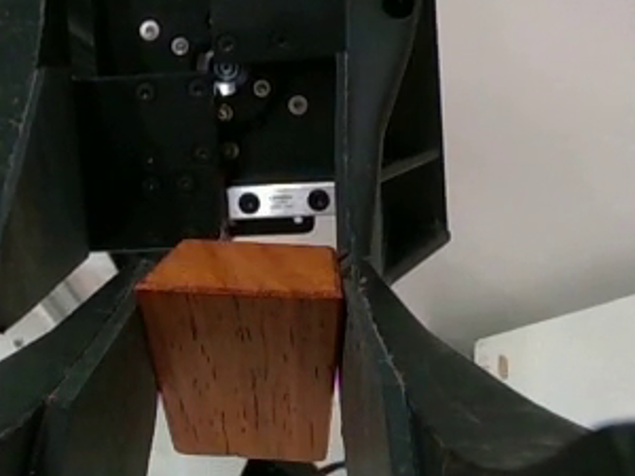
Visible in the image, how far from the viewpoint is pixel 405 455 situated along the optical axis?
66 millimetres

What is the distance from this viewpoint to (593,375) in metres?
0.649

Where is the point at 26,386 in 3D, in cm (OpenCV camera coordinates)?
(-3.1, 1.6, 9.0)

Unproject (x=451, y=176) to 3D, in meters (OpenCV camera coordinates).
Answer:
(0.112, -0.052, 0.704)

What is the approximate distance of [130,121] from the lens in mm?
228

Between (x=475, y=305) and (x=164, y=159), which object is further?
(x=475, y=305)

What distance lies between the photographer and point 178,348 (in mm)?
132

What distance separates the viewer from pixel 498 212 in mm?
714

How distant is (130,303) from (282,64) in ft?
0.402

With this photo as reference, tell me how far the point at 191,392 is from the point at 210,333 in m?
0.019

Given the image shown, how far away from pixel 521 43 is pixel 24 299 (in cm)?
52.2

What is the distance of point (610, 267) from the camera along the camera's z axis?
72.3cm

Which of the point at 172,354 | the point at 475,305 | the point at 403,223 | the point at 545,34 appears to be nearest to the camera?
the point at 172,354

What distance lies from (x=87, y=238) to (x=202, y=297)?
0.122 meters

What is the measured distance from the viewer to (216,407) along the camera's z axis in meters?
0.146

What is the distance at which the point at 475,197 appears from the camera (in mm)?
710

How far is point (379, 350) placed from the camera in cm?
10.1

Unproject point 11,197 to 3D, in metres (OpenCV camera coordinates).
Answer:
(-0.065, -0.009, 0.174)

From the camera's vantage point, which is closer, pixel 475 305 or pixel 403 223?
pixel 403 223

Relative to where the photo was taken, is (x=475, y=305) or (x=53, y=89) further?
(x=475, y=305)

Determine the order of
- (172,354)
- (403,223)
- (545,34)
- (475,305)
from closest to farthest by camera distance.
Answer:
1. (172,354)
2. (403,223)
3. (545,34)
4. (475,305)

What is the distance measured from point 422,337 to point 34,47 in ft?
0.450

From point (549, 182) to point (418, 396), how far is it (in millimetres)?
632
